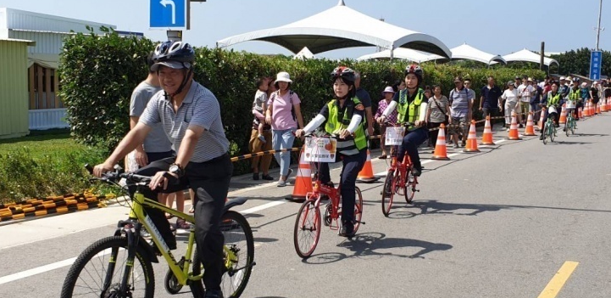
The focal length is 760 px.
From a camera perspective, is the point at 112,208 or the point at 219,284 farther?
the point at 112,208

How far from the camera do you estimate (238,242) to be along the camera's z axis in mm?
5479

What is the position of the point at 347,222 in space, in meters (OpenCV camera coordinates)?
(0.43, 0.75, 7.75)

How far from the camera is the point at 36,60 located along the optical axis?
2392cm

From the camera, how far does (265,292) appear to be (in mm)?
5941

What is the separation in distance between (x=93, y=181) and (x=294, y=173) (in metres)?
4.20

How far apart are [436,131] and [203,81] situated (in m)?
8.13

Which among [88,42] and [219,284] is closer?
[219,284]

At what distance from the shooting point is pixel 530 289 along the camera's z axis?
610cm

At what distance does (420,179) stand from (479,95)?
18940 millimetres

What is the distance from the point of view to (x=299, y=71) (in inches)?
620

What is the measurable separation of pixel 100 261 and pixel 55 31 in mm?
24132

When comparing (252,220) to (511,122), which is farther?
(511,122)

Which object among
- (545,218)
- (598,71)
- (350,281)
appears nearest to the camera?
(350,281)

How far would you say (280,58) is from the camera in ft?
52.1

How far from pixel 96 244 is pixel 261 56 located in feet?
34.0

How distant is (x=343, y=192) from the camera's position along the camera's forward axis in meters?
7.65

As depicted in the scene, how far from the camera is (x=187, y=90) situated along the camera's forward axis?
4.92 metres

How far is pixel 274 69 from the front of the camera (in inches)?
584

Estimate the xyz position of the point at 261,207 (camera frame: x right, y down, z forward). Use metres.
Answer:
(-0.57, 0.76, 9.84)

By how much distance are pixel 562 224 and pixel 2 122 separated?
675 inches

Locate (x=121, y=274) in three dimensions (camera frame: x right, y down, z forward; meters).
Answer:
(-1.10, 0.75, 4.56)

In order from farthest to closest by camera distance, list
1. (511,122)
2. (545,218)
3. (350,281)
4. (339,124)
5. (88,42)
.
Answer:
1. (511,122)
2. (88,42)
3. (545,218)
4. (339,124)
5. (350,281)
